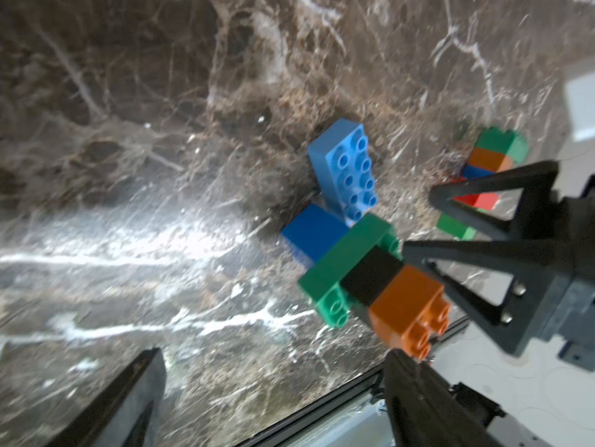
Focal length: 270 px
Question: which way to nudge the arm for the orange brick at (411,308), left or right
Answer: Compared with the jaws, the orange brick at (411,308) is off to the right.

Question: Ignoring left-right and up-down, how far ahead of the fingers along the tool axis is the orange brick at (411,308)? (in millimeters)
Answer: Only counting the approach direction, the orange brick at (411,308) is forward of the fingertip plane by 32 mm.

